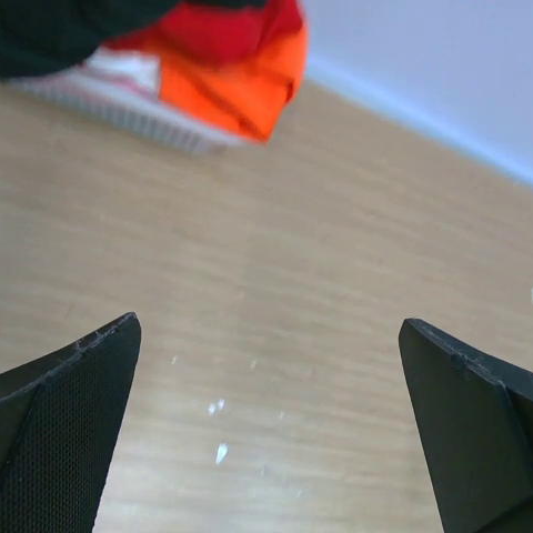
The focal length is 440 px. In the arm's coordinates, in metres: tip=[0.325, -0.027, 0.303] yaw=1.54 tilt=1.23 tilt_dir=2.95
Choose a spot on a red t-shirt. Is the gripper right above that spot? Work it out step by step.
Red t-shirt: at (225, 21)
Spot straight below the gripper: (147, 381)
Offset right in the picture ≈ 0.007 m
Offset up in the picture ≈ 0.243 m
Picture right, in the arm's axes = (cos(yaw), sin(yaw)) = (cos(1.54), sin(1.54)) = (0.031, 1.000)
Picture up, in the arm's axes = (-sin(yaw), cos(yaw)) = (-1.000, 0.031)
Move = offset right × picture right + offset up × picture up = 0.007 × (0.031, 1.000) + 0.243 × (-1.000, 0.031) = (-0.243, 0.015) m
New position = tip + move = (0.325, -0.027) + (-0.243, 0.015) = (0.082, -0.012) m
Distance to move = √((-0.243)² + 0.015²) = 0.243 m
Lined up (within 0.02 m)? 0.243 ≥ 0.02, so no
